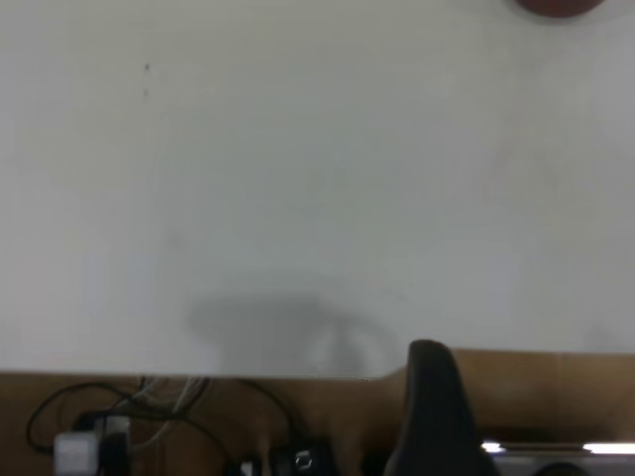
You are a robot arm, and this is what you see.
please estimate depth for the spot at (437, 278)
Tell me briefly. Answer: In this image, the depth of the spot at (437, 278) is roughly 46.5 centimeters.
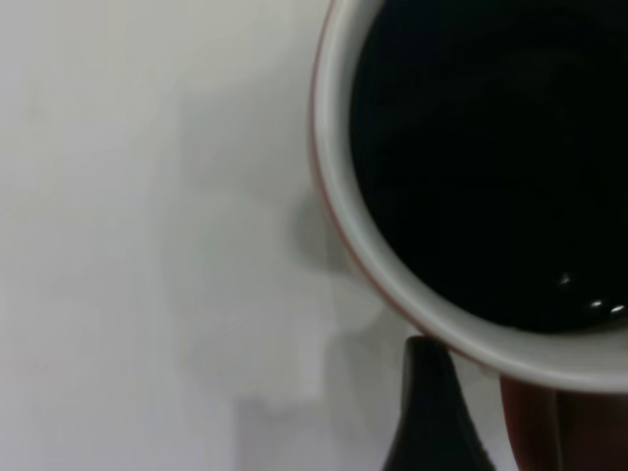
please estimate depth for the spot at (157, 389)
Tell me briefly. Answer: In this image, the depth of the spot at (157, 389) is roughly 19.8 centimeters.
